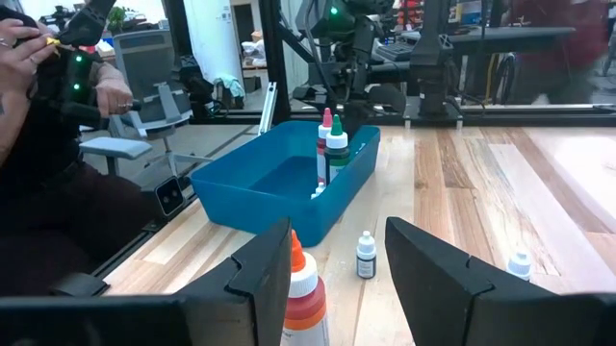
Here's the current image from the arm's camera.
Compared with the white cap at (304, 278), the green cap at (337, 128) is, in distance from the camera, farther.
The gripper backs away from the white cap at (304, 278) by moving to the right.
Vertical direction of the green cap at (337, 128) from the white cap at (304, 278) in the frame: up
